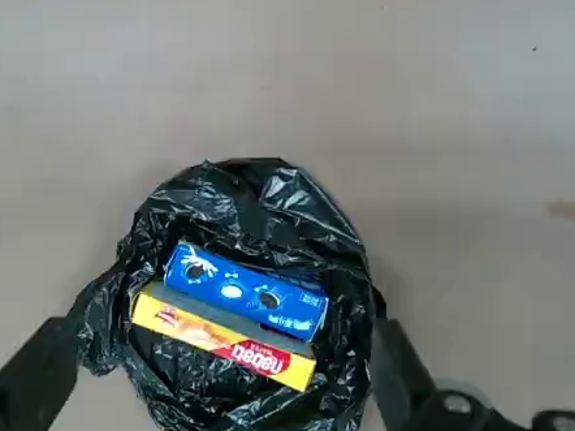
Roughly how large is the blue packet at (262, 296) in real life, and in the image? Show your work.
Actual span: about 18.0 cm
Endpoints: (169, 261), (323, 320)
Apparent span = sqrt((323 - 169)^2 + (320 - 261)^2) = 165 px
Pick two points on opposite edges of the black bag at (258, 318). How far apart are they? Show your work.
Actual span: about 32.8 cm
Endpoints: (131, 231), (367, 393)
Apparent span = sqrt((367 - 131)^2 + (393 - 231)^2) = 286 px
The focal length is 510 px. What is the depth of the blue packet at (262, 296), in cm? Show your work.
Depth = focal length * actual span / apparent span = 510 * 18.0 / 165 = 55.6 cm
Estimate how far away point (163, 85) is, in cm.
58.5
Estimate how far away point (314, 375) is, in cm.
60.5
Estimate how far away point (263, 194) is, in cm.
54.7
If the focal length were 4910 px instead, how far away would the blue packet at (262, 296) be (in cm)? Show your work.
Depth = focal length * actual span / apparent span = 4910 * 18.0 / 165 = 535.6 cm
